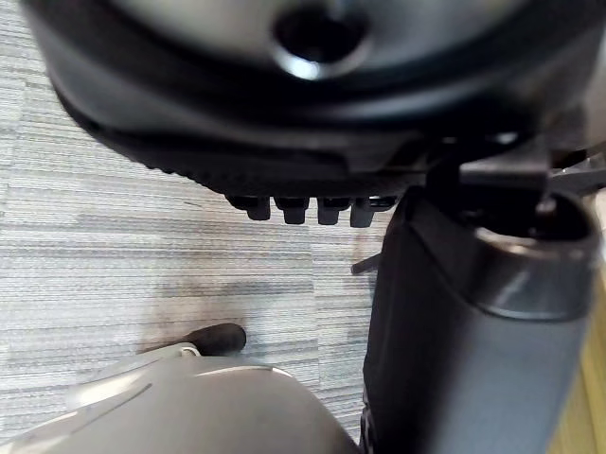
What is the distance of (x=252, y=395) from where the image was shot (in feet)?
0.525

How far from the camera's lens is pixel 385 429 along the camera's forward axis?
57 mm

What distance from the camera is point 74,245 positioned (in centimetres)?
47.5

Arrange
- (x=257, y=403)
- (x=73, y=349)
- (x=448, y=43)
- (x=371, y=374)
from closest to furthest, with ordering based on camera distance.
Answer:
1. (x=448, y=43)
2. (x=371, y=374)
3. (x=257, y=403)
4. (x=73, y=349)

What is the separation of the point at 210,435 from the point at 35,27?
0.179 metres

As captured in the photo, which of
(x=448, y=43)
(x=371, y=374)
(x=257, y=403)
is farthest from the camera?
(x=257, y=403)

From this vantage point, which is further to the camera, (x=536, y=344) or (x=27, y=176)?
(x=27, y=176)

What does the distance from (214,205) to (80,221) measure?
22.1 cm

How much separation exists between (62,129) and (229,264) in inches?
14.85

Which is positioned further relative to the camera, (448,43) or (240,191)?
(240,191)

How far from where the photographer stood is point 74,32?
3.7 centimetres

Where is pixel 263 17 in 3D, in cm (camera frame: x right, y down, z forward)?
(-0.7, -2.9, 3.6)

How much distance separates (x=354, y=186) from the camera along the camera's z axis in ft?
0.216

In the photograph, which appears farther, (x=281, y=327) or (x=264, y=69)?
(x=281, y=327)

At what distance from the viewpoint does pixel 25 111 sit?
19.01 inches

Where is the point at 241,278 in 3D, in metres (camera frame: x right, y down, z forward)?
(-0.143, 0.073, 0.553)

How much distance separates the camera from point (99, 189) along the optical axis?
0.501 meters

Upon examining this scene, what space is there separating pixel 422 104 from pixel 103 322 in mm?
583

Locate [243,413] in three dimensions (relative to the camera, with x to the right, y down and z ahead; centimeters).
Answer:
(-3.4, 8.2, 13.4)

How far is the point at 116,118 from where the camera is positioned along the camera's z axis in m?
0.050

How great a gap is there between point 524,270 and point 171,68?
0.057 m

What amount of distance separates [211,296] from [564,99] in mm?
555

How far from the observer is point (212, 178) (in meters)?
0.068
